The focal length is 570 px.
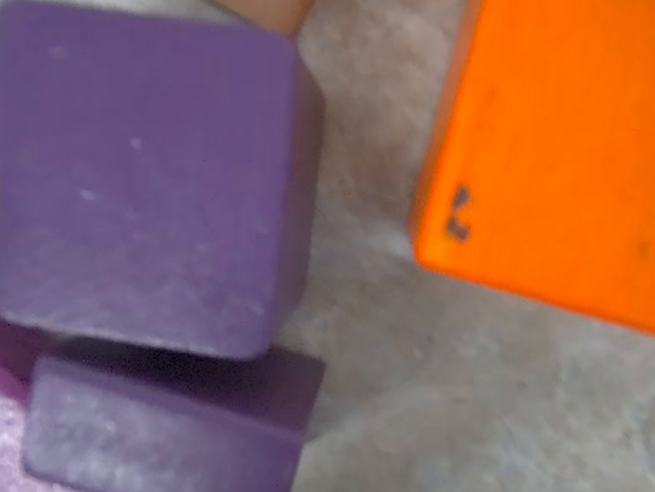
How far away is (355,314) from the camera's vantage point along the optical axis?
8.0cm

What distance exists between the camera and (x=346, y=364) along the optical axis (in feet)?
0.265

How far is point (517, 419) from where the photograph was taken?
0.080m

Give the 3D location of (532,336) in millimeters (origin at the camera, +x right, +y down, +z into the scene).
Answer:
(29, 12, 79)

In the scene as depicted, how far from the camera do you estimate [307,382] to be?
0.070 m

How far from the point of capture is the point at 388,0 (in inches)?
2.92

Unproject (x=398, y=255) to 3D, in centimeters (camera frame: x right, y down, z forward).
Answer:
(1.0, 0.2, 7.9)

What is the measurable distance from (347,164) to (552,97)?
0.093ft

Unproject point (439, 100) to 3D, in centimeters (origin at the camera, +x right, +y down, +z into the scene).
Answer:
(1.4, -1.7, 7.5)

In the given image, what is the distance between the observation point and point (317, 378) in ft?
0.239

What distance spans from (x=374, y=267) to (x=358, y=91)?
2.1cm

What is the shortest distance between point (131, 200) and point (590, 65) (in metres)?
0.045

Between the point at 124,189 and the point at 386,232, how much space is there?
0.036m

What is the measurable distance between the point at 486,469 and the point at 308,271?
0.038 metres

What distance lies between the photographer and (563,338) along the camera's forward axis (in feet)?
0.257

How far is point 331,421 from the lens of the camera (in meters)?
0.082

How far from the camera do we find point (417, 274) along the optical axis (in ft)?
0.259
